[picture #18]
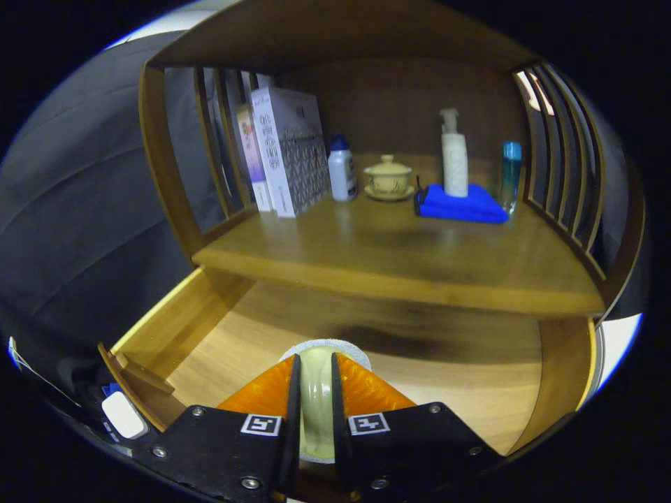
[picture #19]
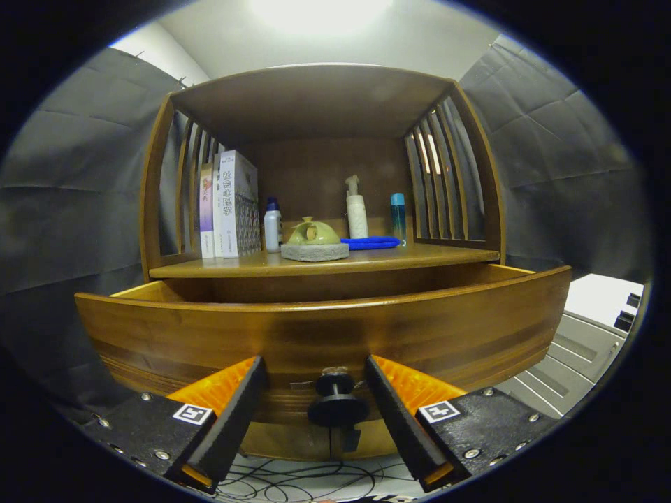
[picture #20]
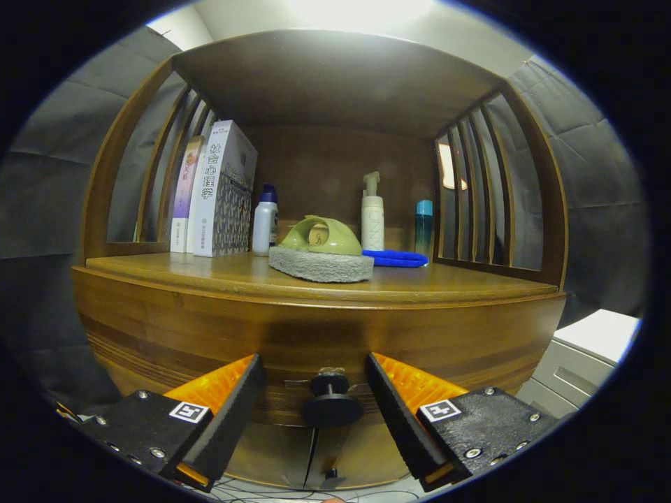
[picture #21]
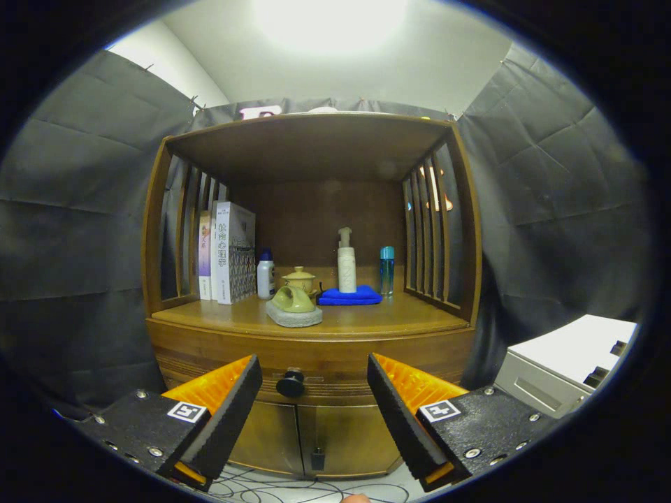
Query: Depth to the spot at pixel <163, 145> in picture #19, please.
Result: ~27 cm.
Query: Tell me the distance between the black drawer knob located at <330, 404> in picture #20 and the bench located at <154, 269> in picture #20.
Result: ~18 cm.
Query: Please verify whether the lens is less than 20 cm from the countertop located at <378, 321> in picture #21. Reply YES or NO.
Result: NO.
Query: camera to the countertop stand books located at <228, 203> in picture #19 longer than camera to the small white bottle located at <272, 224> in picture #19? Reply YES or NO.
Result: NO.
